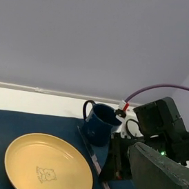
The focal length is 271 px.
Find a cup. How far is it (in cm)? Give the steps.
Position in the image: (102, 124)
Endpoints: (86, 137), (107, 105)
Apparent span = √((107 − 86)² + (137 − 105)²) = 38 px
Real span ≈ 10.6 cm
Distance from the camera = focal length × real span / apparent span = 271 × 10.6 / 38 = 75.6 cm
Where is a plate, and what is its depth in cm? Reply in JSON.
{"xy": [48, 169], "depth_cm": 59.6}
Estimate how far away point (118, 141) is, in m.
0.556
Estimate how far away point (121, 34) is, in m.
0.808
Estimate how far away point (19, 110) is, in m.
0.720
